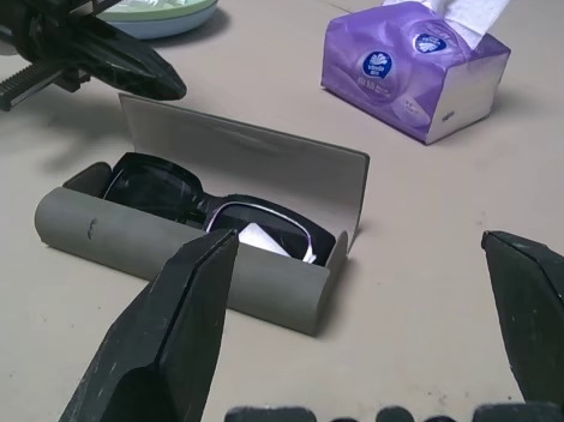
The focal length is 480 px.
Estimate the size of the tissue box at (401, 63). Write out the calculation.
Real size ~ 15.3 cm
Opposite edges: (327, 30), (491, 105)
Size in pixels = sqrt((491 - 327)**2 + (105 - 30)**2) = 180 px
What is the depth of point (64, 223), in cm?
23.8
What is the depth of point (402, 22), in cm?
36.3
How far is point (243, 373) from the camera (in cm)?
20.0
